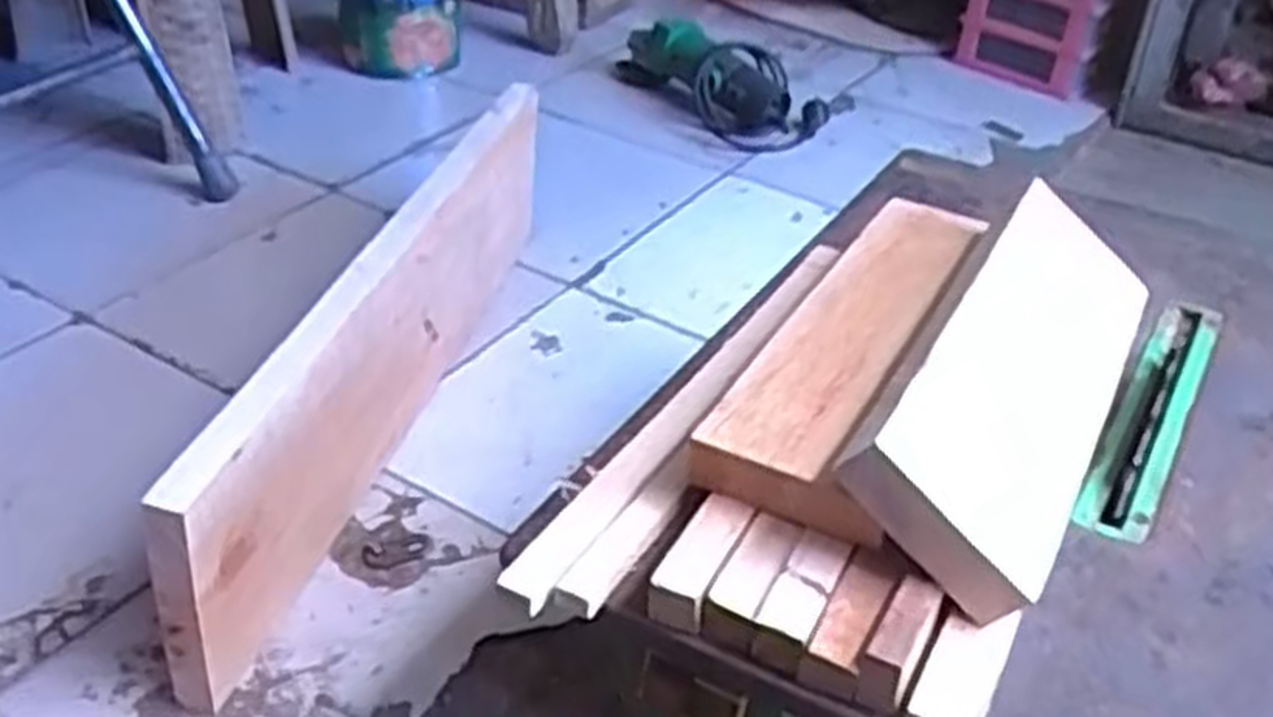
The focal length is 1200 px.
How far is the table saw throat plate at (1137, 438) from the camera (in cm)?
61.0
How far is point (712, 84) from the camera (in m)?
1.399
